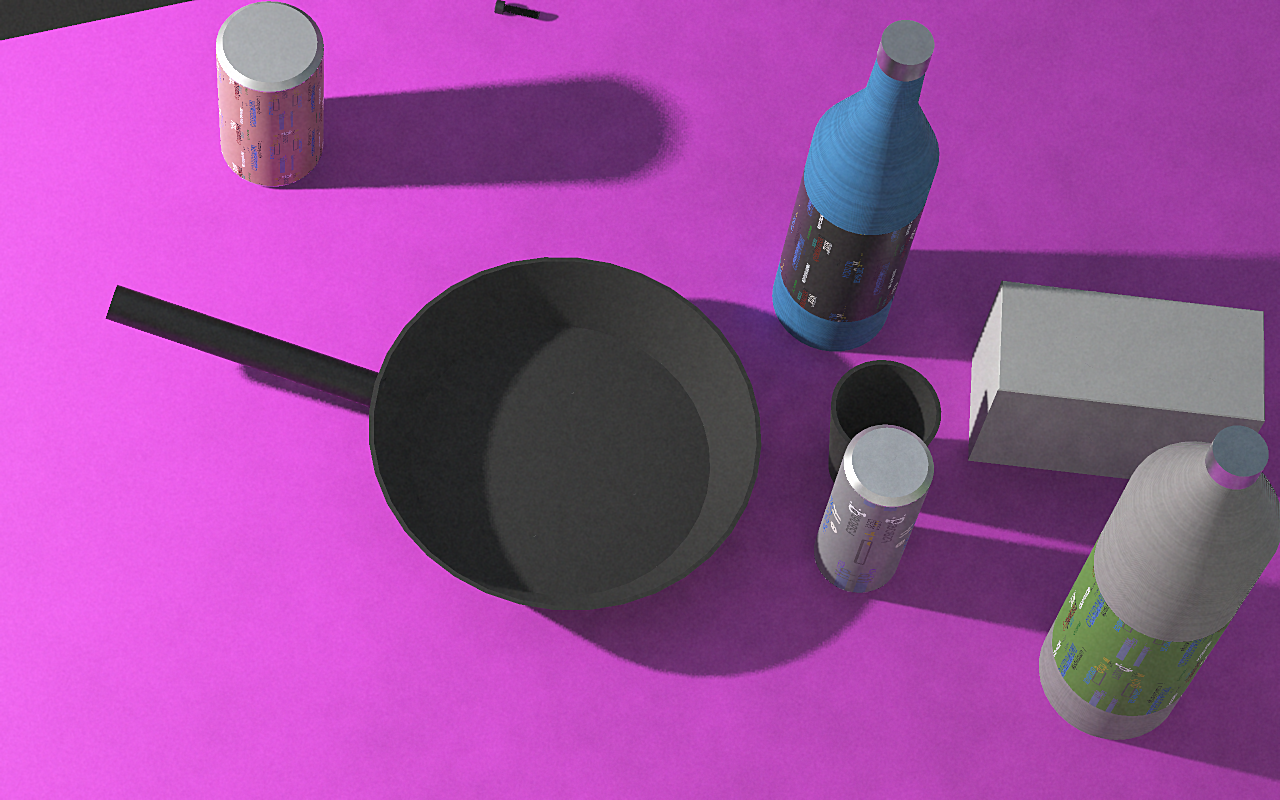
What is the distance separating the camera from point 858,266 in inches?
76.24

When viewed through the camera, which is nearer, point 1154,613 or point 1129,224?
point 1154,613

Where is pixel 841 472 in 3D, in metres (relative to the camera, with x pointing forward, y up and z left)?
(1.862, -0.042, -0.118)

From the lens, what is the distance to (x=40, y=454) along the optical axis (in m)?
1.954

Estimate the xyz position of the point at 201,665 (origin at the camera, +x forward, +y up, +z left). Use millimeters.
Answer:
(1901, -158, 261)

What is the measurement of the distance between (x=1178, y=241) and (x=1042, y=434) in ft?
0.682

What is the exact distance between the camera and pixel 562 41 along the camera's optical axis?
2.123 metres

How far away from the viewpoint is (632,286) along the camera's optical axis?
2.000 metres

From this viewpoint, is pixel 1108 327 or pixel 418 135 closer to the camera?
pixel 1108 327

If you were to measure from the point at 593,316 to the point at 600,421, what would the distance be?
7.0cm

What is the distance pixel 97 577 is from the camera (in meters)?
1.920

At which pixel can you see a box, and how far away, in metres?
(1108, 378), 1.931 metres

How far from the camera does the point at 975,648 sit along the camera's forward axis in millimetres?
1952

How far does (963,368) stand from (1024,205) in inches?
5.17

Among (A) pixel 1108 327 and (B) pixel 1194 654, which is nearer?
(B) pixel 1194 654

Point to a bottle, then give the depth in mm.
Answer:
(1161, 584), 1739 mm

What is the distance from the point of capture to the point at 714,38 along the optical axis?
84.06 inches

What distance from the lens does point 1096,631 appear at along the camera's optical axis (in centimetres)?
183.2

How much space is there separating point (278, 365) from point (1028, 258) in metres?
0.499
